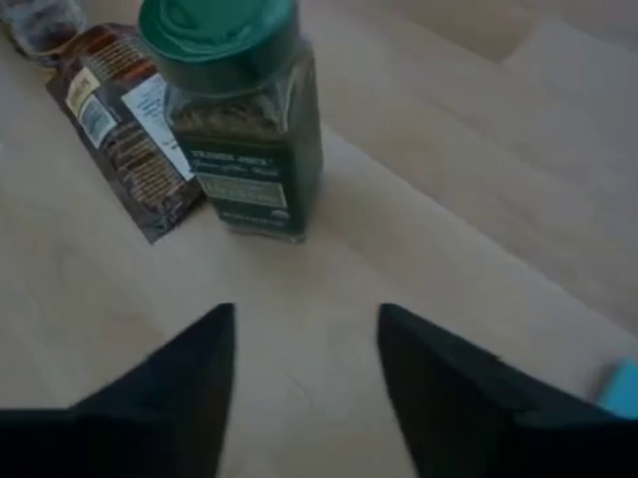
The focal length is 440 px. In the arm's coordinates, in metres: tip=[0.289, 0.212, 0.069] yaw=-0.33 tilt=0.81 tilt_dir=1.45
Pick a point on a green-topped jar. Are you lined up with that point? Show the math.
Green-topped jar: at (233, 109)
Going straight down, the gripper lands at: (329, 366)
Gap right in the image ~ -0.018 m
Gap up in the image ~ 0.062 m
Image right, in the arm's axes = (cos(yaw), sin(yaw)) = (cos(-0.33), sin(-0.33)) = (0.946, -0.324)
Image up, in the arm's axes = (-sin(yaw), cos(yaw)) = (0.324, 0.946)
Move = gap right * image right + gap up * image up = -0.018 * (0.946, -0.324) + 0.062 * (0.324, 0.946) = (0.003, 0.064) m
Goal = tip + move = (0.289, 0.212) + (0.003, 0.064) = (0.292, 0.276) m
Length of the move = sqrt(0.003**2 + 0.064**2) = 0.064 m
Lined up (within 0.02 m)? 0.064 >= 0.02, so no
